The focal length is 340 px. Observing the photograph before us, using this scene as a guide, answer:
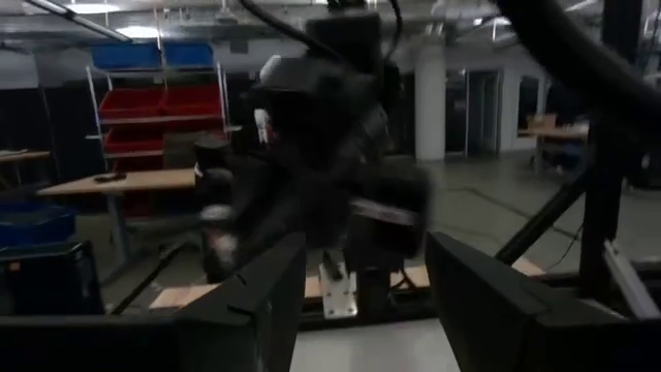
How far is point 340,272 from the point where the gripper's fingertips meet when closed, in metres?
0.549

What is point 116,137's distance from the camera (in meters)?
3.395

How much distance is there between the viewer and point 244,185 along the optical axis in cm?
22.7

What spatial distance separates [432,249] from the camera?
0.328 ft

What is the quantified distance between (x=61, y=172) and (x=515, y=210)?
4.798 m

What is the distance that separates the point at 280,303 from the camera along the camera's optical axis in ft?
0.249

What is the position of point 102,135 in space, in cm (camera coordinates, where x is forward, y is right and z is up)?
(335.1, -232.5, 53.8)

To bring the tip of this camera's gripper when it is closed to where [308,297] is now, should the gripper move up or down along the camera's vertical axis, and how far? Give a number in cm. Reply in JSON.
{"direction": "down", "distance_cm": 16.9}

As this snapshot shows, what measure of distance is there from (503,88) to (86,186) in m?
5.504

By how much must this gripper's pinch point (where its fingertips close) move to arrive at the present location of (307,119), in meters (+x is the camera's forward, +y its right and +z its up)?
(0.109, -0.027, 0.065)

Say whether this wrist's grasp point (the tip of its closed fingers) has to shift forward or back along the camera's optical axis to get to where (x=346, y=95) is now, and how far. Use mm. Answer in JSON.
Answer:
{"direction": "forward", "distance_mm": 114}

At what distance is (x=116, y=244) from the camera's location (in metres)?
3.044

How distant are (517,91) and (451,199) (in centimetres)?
242.9

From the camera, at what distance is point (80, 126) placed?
3.449 metres

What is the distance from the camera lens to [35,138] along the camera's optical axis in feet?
11.225

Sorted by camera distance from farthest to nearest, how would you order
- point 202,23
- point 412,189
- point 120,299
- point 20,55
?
point 202,23 → point 20,55 → point 120,299 → point 412,189

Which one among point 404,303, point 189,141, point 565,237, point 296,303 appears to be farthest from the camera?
point 189,141

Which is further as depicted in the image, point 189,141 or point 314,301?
point 189,141

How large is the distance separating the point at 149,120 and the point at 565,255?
153.85 inches

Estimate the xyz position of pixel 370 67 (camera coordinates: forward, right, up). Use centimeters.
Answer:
(26.0, 2.9, 9.4)

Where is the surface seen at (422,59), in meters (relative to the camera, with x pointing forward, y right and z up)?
(5.240, 1.417, 2.038)

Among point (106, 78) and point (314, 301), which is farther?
point (106, 78)

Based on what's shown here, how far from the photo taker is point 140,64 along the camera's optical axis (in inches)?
135.45

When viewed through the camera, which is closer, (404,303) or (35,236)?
(404,303)

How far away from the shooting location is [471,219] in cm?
337.1

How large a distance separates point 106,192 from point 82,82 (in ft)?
5.898

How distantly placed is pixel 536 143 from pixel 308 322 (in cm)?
579.2
